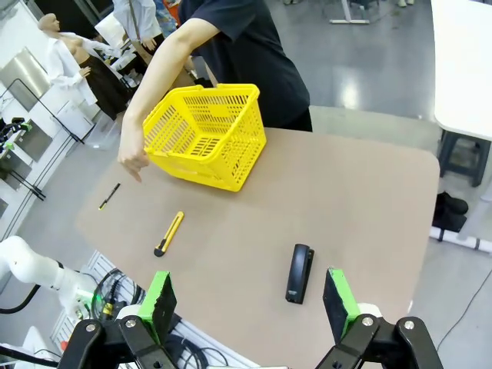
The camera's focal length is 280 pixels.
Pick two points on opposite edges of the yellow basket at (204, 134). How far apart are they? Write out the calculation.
Actual size ~ 28.0 cm
Edge pixels: (204, 88), (204, 184)
Size in pixels = 184 - 88 = 96 px
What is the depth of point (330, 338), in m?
0.469
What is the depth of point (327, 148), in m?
0.715
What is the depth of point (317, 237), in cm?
59.6
